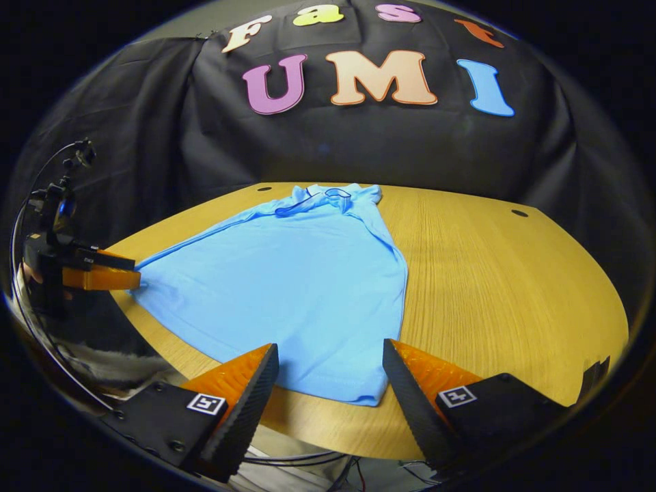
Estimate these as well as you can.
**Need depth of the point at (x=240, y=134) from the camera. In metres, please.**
It's 0.776 metres away.

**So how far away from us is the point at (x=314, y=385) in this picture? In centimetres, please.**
Its depth is about 13.1 centimetres.

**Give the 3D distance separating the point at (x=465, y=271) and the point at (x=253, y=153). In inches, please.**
Just about 35.5 inches.

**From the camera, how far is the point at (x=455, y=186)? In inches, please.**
Somewhere near 24.8 inches.

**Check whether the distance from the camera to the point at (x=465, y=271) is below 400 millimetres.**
yes

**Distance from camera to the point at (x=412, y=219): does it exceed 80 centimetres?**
no

